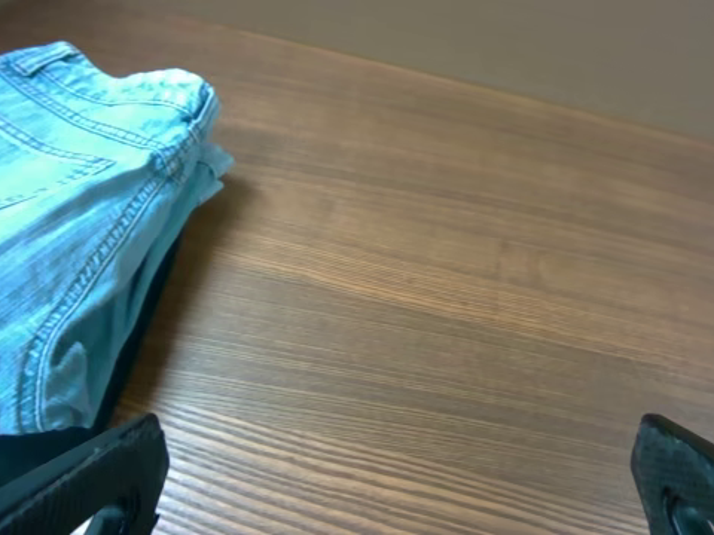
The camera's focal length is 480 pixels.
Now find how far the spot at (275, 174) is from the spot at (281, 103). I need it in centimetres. 12.2 centimetres
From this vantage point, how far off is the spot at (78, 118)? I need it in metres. 0.377 metres
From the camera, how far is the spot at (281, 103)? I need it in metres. 0.554 metres
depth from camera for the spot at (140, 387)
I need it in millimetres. 333 millimetres
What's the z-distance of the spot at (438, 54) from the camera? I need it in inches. 23.8 inches
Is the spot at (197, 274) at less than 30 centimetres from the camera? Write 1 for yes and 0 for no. 0
